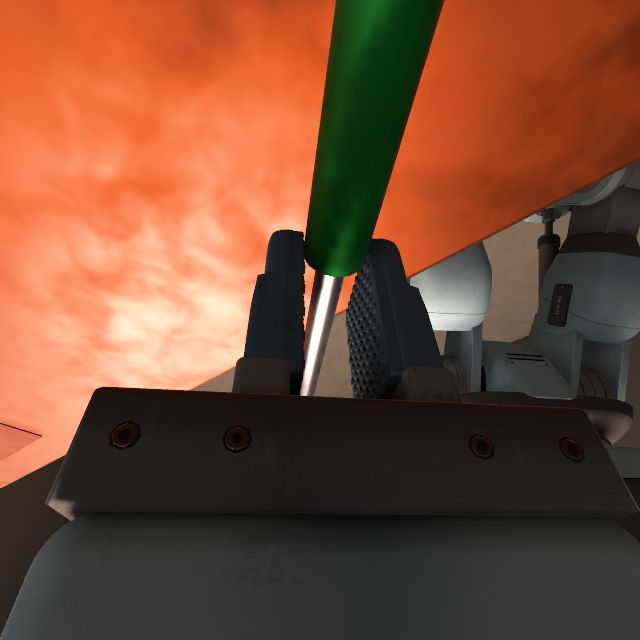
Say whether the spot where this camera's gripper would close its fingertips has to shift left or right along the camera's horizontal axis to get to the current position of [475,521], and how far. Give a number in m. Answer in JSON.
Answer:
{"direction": "right", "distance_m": 0.022}

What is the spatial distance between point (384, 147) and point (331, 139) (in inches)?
0.47

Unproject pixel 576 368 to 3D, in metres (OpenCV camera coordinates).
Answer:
(0.482, 0.091, 0.691)

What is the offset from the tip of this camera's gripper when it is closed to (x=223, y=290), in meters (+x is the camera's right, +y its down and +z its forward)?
(-0.113, -0.019, 0.289)

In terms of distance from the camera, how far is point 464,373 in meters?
0.69

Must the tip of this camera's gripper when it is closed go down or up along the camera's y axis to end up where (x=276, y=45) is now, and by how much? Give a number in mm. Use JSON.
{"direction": "up", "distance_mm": 171}

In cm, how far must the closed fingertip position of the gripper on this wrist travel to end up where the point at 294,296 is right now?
3.7

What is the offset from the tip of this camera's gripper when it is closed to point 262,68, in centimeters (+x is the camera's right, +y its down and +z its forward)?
(-4.3, -16.2, 12.8)

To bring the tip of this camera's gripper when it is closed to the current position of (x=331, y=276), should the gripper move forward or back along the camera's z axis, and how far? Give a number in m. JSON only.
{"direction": "back", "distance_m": 0.019}

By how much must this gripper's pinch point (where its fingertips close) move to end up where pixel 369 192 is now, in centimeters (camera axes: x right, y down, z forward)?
(1.0, -1.6, -4.0)

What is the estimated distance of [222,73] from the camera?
0.26 metres

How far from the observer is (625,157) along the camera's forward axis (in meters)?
0.31

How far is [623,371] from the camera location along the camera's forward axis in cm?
70.9

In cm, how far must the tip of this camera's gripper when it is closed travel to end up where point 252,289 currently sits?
30.0

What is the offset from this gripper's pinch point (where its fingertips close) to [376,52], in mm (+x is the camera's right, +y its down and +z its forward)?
(8, -34, -63)

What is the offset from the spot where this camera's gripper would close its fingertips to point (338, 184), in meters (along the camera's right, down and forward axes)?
(0.002, -0.018, -0.042)

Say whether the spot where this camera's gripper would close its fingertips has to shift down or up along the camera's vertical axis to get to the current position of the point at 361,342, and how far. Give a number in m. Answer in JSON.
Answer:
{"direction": "down", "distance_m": 0.022}

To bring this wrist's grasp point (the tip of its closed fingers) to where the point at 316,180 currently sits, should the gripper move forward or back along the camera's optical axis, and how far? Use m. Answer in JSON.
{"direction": "back", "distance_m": 0.037}

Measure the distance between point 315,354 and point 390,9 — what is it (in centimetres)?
11.3
